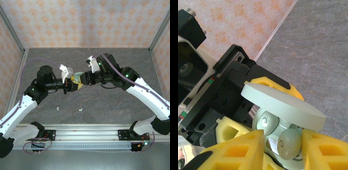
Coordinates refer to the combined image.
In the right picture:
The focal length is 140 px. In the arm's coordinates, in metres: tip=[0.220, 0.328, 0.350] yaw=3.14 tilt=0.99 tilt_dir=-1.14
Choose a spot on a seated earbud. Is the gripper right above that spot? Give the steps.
Seated earbud: pixel (268, 122)
Where the gripper would land: (283, 135)
Offset right in the picture: about -0.016 m
Offset up in the picture: about 0.011 m
Picture right, in the arm's axes = (cos(yaw), sin(yaw)) = (cos(3.14), sin(3.14)) = (-1.000, 0.002)
Picture up, in the arm's axes = (-sin(yaw), cos(yaw)) = (-0.002, -1.000)
Move = offset right * picture right + offset up * picture up = -0.016 * (-1.000, 0.002) + 0.011 * (-0.002, -1.000) = (0.016, -0.011) m
New position = tip + move = (0.220, 0.328) + (0.016, -0.011) = (0.236, 0.317) m
Distance to move = sqrt(0.016^2 + (-0.011)^2) = 0.019 m
Lined up (within 0.02 m)? 0.019 < 0.02, so yes
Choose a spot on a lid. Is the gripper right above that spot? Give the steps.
Lid: pixel (281, 104)
Where the gripper would land: (283, 135)
Offset right in the picture: about 0.015 m
Offset up in the picture: about 0.014 m
Picture right, in the arm's axes = (cos(yaw), sin(yaw)) = (cos(3.14), sin(3.14)) = (-1.000, 0.002)
Picture up, in the arm's axes = (-sin(yaw), cos(yaw)) = (-0.002, -1.000)
Move = offset right * picture right + offset up * picture up = 0.015 * (-1.000, 0.002) + 0.014 * (-0.002, -1.000) = (-0.015, -0.014) m
New position = tip + move = (0.220, 0.328) + (-0.015, -0.014) = (0.205, 0.314) m
Distance to move = sqrt((-0.015)^2 + (-0.014)^2) = 0.021 m
Lined up (within 0.02 m)? 0.021 >= 0.02, so no
